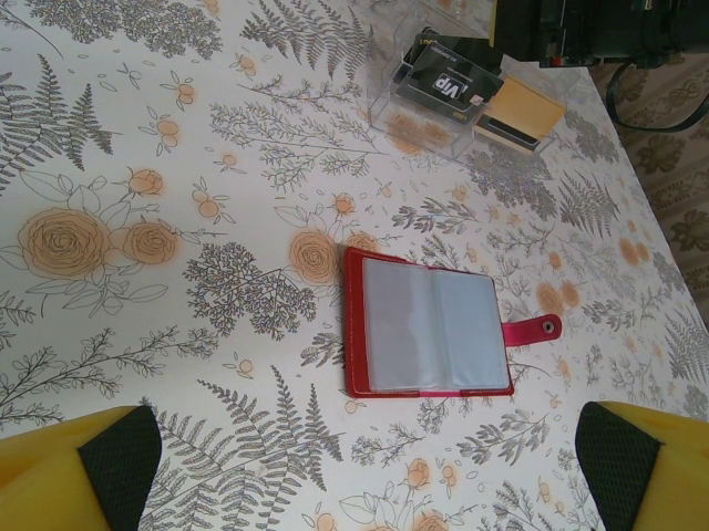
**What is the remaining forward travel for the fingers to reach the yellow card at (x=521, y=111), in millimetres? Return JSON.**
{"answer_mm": 371}

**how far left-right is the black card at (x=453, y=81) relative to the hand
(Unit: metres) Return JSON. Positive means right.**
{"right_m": 0.081}

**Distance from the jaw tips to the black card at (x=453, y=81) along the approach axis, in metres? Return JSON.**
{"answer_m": 0.341}

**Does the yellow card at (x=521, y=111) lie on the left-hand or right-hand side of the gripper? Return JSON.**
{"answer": "right"}

